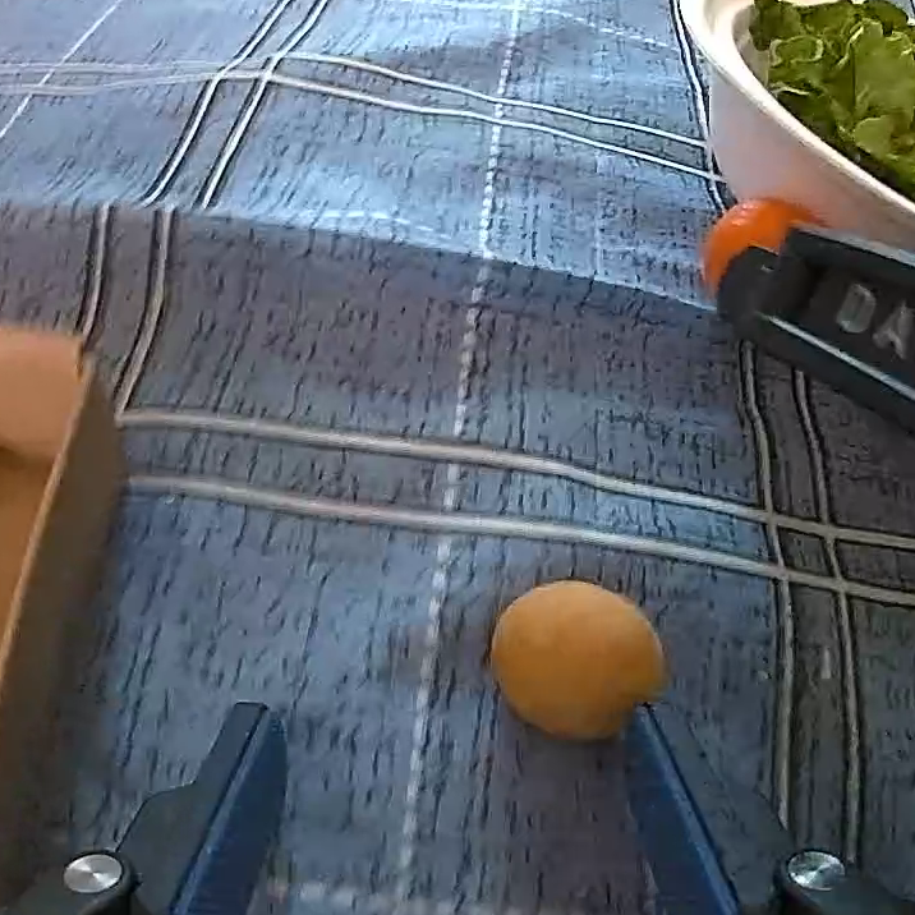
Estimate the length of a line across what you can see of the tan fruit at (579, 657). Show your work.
True size ≈ 2.8 cm
Edge pixels: (507, 705), (644, 614)
Size in the image = √((644 − 507)² + (705 − 614)²) = 164 px
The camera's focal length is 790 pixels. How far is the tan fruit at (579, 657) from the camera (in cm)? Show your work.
Distance = focal length × true size / size in the image = 790 × 2.8 / 164 = 13.5 cm
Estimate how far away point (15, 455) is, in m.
0.14
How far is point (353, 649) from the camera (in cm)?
13.8
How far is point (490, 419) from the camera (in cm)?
16.3
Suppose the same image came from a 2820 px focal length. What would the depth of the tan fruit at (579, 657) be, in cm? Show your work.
Distance = focal length × true size / size in the image = 2820 × 2.8 / 164 = 48.1 cm
